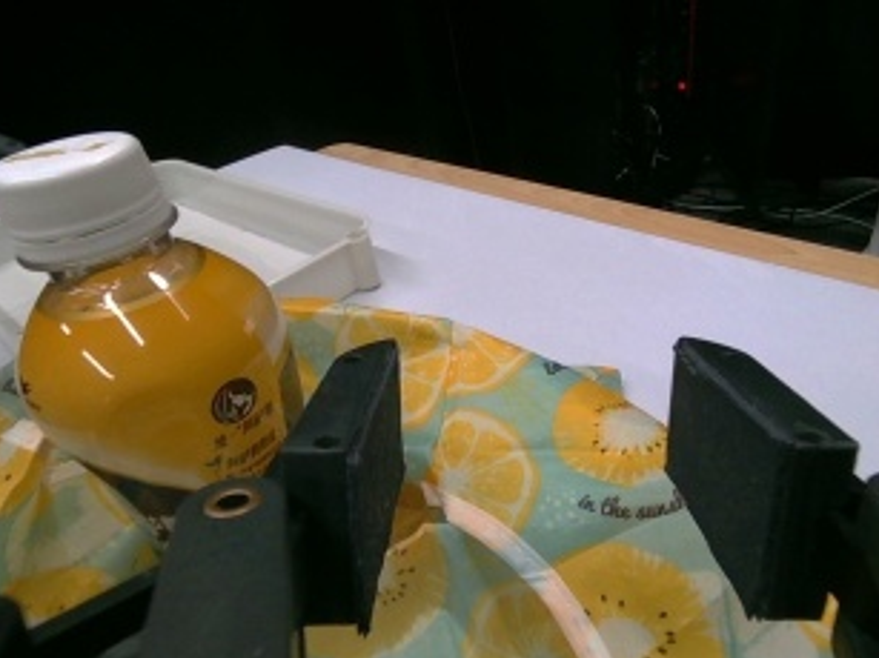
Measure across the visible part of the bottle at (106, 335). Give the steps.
True span ~ 5.0 cm
Edges: (27, 405), (205, 248)
Span in the image = sqrt((205 - 27)**2 + (405 - 248)**2) = 237 px
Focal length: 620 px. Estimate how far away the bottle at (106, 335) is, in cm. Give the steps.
Distance = focal length * true span / span in the image = 620 * 5.0 / 237 = 13.1 cm
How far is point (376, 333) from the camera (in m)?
0.22
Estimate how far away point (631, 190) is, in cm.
181.9
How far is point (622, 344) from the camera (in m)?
0.33
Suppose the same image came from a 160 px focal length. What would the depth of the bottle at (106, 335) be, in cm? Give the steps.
Distance = focal length * true span / span in the image = 160 * 5.0 / 237 = 3.4 cm
